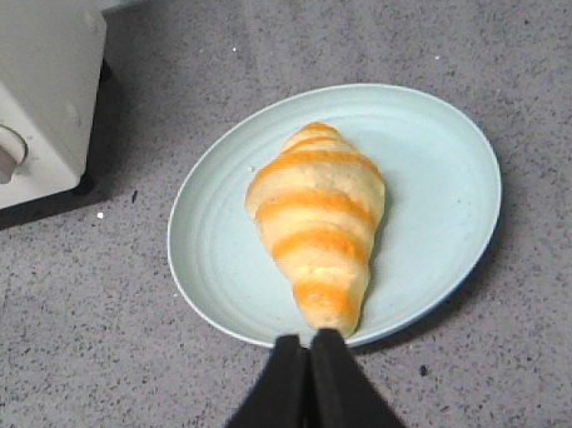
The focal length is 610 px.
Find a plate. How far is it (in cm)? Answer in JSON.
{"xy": [433, 158], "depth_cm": 38.6}
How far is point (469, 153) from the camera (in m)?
0.36
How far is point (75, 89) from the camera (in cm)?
45.2
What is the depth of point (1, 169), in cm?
38.3
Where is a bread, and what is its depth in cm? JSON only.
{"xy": [314, 202], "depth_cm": 33.4}
